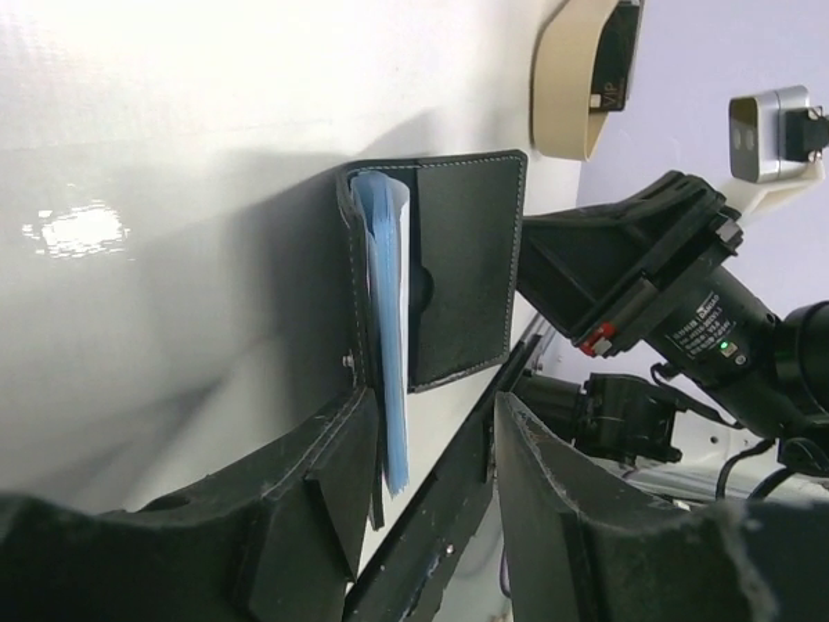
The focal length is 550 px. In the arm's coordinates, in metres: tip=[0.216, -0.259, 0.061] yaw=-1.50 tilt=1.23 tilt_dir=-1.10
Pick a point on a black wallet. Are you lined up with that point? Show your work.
Black wallet: at (465, 200)
Going straight down, the gripper lands at: (257, 350)
Error right in the picture ~ 0.077 m
Error up in the picture ~ 0.031 m
Picture right, in the arm's axes = (cos(yaw), sin(yaw)) = (cos(-1.50), sin(-1.50)) = (0.071, -0.997)
Picture up, in the arm's axes = (-sin(yaw), cos(yaw)) = (0.997, 0.071)
Move = error right * picture right + error up * picture up = 0.077 * (0.071, -0.997) + 0.031 * (0.997, 0.071) = (0.036, -0.075) m
Goal = tip + move = (0.216, -0.259) + (0.036, -0.075) = (0.252, -0.334) m
Distance to move = sqrt(0.036**2 + (-0.075)**2) = 0.083 m
Lined up (within 0.02 m)? 0.083 >= 0.02, so no
